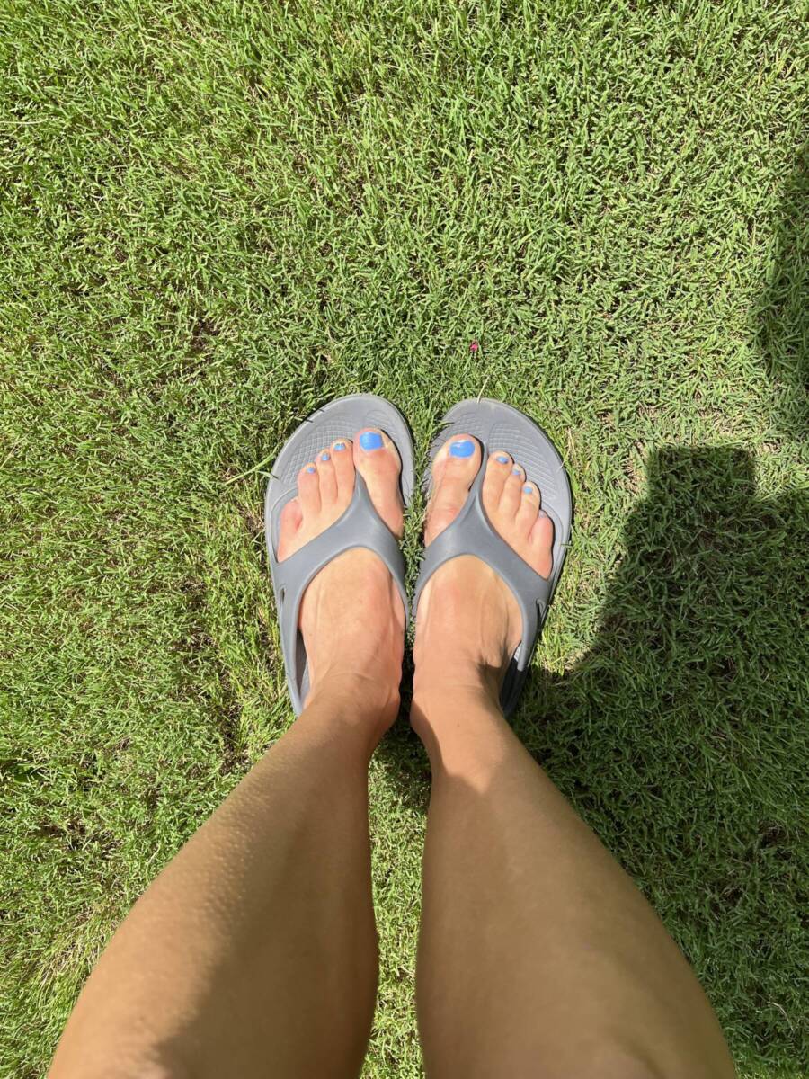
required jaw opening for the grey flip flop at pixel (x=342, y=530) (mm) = 99
